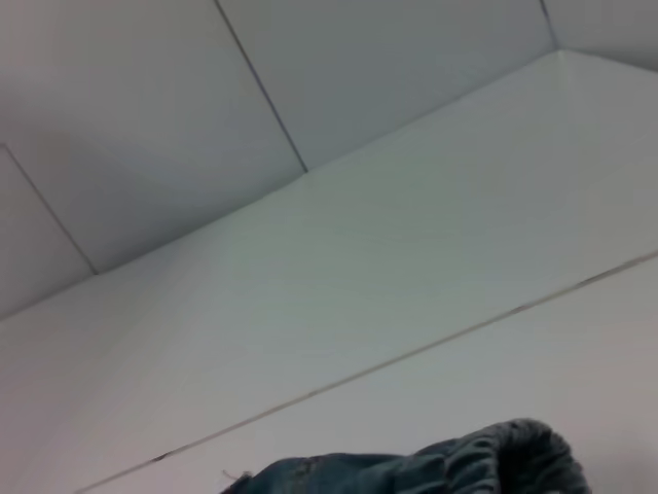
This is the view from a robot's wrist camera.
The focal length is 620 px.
Tell me how far into the scene the white panelled wall near (155, 124) sits, measured from the camera. In inches, please. Just the number.

34.2

Which sits closer to the camera, the spot at (125, 373) or the pale white table near (432, 300), in this frame?

pale white table near (432, 300)

Tell me the distance from the viewpoint to the spot at (159, 297). In inches, please. Just the number.

30.7

Work out how far the spot at (208, 189) is from the camera's viewpoint. In inches, please. Just the number.

35.8

Say which is nearer to the lens: the spot at (595, 268) or the spot at (100, 454).

spot at (595, 268)

If I'm looking through this camera, how far away is the spot at (607, 285)? In inches, please. Just the number.

14.1

distance from camera to the spot at (488, 116)? In inches, please. Just the number.

30.9

